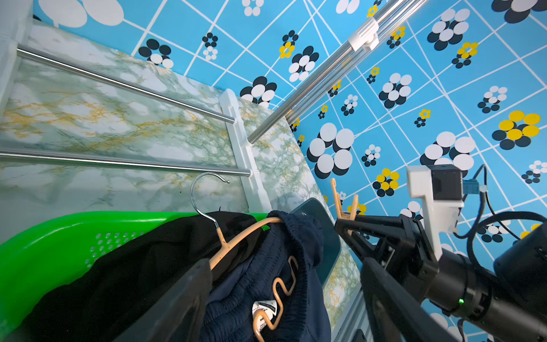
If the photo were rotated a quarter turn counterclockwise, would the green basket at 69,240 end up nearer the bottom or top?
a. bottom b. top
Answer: a
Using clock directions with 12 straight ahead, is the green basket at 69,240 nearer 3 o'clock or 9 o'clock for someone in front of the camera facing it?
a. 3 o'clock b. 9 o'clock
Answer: a
